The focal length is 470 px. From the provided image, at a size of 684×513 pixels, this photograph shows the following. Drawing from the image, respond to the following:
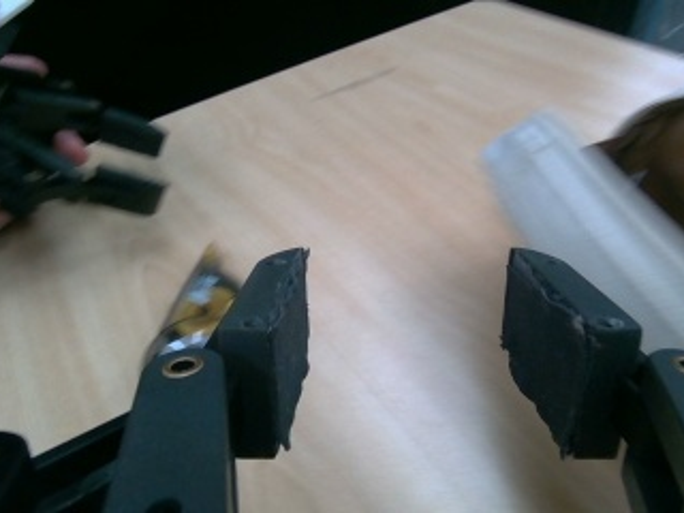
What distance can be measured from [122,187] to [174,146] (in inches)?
4.82

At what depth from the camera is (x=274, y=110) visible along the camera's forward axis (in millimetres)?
404

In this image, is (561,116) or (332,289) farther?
(561,116)

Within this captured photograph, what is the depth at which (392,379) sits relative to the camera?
0.215 meters

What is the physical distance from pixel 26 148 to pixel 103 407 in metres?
0.142

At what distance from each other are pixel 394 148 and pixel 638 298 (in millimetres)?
243

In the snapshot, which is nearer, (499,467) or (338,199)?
(499,467)

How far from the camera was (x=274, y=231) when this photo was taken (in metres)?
0.295

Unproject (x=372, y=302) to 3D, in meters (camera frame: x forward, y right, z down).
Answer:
(0.248, 0.017, 0.024)

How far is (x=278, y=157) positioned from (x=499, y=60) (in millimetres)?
236

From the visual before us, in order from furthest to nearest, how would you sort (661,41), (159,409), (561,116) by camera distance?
(661,41) → (561,116) → (159,409)

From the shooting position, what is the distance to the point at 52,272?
0.294m

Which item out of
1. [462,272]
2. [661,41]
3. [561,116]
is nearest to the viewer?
[462,272]

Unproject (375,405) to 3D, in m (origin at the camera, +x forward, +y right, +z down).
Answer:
(0.208, 0.015, 0.067)

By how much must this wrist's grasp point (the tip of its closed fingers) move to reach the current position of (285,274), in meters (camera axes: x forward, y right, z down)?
(-0.021, -0.026, -0.005)

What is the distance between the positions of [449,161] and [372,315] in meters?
0.143

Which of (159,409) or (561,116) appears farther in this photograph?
(561,116)

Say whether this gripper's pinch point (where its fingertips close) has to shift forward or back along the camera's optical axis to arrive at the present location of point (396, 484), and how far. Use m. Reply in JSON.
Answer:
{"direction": "forward", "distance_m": 0.072}

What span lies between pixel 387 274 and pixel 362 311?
0.093ft

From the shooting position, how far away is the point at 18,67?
298 mm

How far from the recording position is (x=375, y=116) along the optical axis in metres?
0.379

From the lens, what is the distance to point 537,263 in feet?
0.298

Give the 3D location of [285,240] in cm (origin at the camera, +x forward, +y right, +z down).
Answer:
(28.9, -3.4, -1.0)

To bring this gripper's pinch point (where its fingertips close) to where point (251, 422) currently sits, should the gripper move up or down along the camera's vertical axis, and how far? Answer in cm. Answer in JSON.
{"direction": "down", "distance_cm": 1.9}

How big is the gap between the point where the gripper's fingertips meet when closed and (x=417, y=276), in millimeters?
147

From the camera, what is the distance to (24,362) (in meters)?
0.249

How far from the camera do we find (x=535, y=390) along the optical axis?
85mm
